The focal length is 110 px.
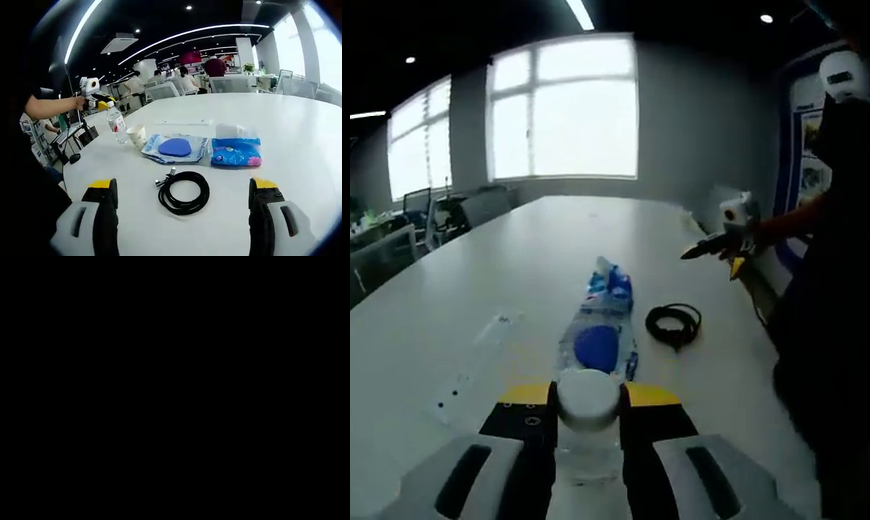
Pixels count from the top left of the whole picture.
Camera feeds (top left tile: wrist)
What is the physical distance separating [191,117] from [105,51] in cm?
388.1

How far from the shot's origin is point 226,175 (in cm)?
24.3

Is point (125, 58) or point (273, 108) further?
point (125, 58)

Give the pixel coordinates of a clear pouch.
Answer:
(175,147)

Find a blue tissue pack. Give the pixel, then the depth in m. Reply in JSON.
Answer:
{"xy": [236, 151], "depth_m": 0.266}

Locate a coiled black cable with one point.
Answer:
[183, 191]

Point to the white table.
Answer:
(298,128)

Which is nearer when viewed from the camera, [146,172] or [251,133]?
[251,133]

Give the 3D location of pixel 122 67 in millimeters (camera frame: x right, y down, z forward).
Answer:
(-3111, -3389, 4743)

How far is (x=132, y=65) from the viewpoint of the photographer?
4.826 m

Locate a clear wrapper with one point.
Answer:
(233, 131)

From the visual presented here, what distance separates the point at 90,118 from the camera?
6.210 feet

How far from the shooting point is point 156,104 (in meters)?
1.065

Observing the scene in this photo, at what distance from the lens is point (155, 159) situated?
343mm

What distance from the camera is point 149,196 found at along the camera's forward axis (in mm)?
234

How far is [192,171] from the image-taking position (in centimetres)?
28.3

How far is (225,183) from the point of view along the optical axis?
0.735 ft

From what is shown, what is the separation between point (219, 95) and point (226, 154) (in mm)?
744

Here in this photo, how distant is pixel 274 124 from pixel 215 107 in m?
0.371

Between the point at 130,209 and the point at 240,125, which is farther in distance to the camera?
the point at 240,125

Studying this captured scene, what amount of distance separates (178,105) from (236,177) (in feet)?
2.281

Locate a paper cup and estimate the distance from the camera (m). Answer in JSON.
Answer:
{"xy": [138, 137], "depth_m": 0.386}

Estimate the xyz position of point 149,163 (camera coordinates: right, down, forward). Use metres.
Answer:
(-0.100, 0.108, 0.341)
